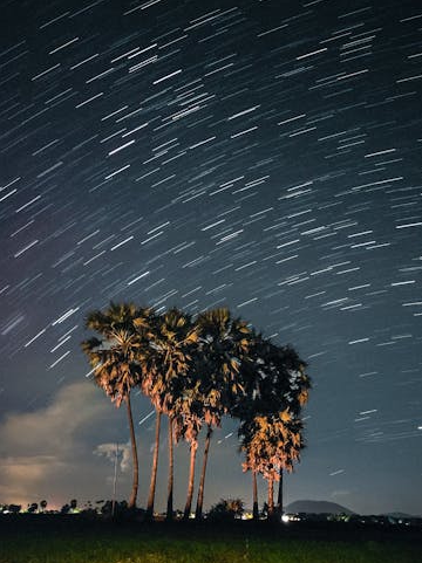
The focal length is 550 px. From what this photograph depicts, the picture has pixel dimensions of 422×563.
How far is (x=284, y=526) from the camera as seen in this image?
43.5 m

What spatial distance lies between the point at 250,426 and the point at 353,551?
3209 cm

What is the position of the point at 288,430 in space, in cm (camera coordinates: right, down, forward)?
(705, 1358, 4951)

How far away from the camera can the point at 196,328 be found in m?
47.0

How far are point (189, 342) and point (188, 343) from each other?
11.5 inches

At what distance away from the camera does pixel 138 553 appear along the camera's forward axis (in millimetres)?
16762

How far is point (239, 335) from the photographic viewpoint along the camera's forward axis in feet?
158

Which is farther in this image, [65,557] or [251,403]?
[251,403]

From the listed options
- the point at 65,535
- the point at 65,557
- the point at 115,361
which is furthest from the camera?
the point at 115,361

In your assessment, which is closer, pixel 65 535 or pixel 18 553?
pixel 18 553

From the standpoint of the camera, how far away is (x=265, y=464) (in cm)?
5053

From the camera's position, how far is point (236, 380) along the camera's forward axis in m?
48.2

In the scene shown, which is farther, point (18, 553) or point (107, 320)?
point (107, 320)

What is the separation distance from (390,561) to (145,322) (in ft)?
104

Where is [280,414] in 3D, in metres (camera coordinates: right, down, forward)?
(6.35, 12.29, 49.92)

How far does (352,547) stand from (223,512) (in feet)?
115

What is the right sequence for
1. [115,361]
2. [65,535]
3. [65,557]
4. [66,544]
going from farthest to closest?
[115,361]
[65,535]
[66,544]
[65,557]

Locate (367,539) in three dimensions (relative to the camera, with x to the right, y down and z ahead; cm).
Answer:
(822, 1360, 2847)

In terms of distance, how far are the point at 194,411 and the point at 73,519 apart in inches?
533

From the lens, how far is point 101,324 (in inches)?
1777

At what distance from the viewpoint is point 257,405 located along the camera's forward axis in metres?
50.7

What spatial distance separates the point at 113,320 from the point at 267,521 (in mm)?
21870

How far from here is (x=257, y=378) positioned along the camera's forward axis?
5069 cm
